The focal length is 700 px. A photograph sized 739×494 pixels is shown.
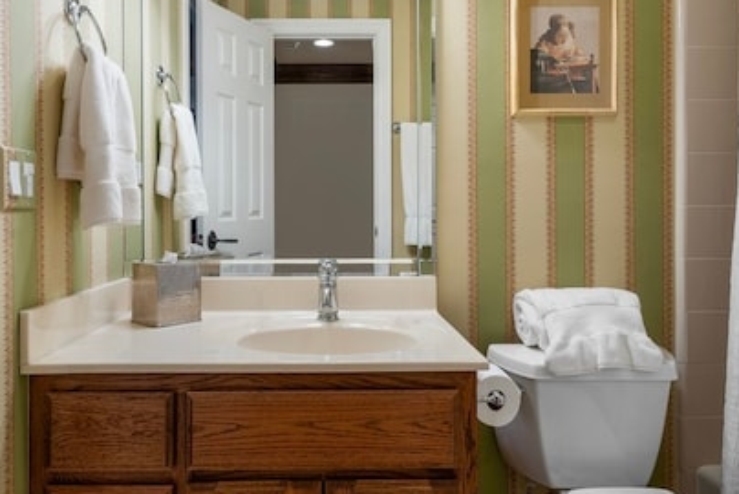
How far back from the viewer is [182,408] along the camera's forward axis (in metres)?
1.35

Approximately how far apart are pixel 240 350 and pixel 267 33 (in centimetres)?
91

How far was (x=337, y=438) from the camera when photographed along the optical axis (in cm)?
137

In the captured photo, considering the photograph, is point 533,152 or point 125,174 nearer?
point 125,174

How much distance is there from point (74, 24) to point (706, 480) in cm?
192

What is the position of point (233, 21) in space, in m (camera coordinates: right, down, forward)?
(-0.38, -0.62, 1.87)

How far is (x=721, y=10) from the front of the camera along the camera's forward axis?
1892mm

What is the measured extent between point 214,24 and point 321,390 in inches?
42.5

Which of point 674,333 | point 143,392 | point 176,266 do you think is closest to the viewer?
point 143,392

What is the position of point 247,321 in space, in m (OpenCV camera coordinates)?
(-0.31, 0.19, 1.80)

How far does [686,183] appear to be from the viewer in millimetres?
1928

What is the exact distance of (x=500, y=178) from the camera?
6.41ft

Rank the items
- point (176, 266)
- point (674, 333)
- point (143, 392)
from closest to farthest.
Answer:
1. point (143, 392)
2. point (176, 266)
3. point (674, 333)

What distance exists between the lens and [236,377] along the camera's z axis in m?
1.36

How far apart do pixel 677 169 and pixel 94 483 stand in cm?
164

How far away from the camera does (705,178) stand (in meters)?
1.93

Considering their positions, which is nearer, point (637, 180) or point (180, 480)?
point (180, 480)

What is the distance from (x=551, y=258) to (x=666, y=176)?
0.39 meters

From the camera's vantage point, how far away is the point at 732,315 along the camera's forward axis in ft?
5.34

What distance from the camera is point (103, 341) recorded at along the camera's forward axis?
1.51 m

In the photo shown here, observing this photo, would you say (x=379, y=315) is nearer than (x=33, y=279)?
No

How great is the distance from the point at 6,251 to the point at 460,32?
1.29 m

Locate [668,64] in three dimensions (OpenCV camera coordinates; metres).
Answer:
(0.83, -0.51, 1.95)
